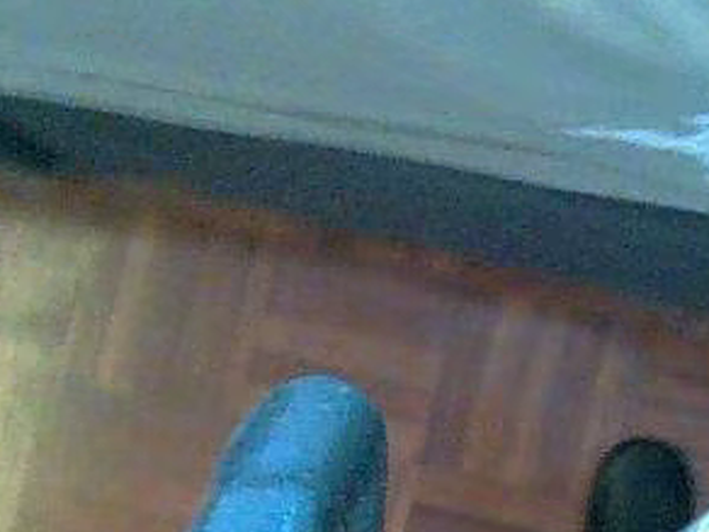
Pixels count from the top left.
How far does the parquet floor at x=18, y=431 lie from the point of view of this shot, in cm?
70.6 centimeters or so.
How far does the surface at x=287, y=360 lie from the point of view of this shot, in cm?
68.2 centimeters or so.
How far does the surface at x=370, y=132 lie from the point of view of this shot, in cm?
40.5 centimeters or so.
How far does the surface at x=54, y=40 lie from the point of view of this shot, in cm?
41.0 centimeters or so.
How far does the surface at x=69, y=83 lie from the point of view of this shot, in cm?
44.8 centimeters or so.
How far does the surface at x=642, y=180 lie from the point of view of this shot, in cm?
37.7 centimeters or so.
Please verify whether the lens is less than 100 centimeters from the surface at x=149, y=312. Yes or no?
Yes.
